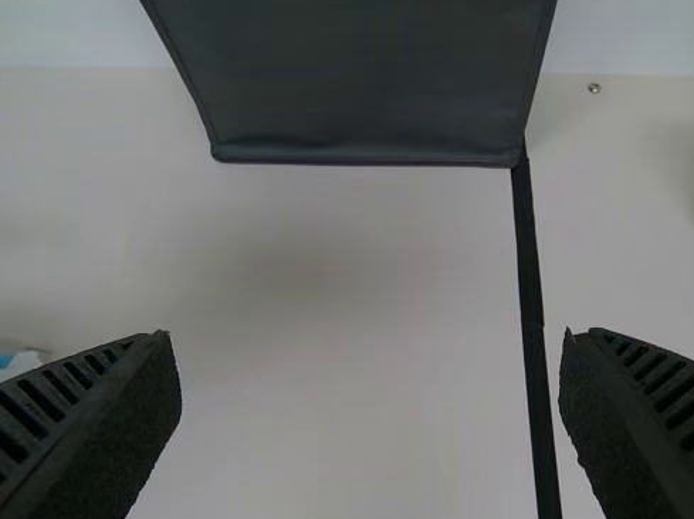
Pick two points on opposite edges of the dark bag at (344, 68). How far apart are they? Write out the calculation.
Real span ≈ 29.1 cm
Endpoints: (178, 68), (540, 68)
Apparent span = 540 - 178 = 362 px
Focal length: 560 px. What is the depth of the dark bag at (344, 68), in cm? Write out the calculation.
Depth = focal length × real span / apparent span = 560 × 29.1 / 362 = 45.0 cm
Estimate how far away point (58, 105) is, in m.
0.568
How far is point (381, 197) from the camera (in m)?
0.525
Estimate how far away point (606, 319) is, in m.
0.477
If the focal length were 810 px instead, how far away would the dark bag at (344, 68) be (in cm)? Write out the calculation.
Depth = focal length × real span / apparent span = 810 × 29.1 / 362 = 65.1 cm
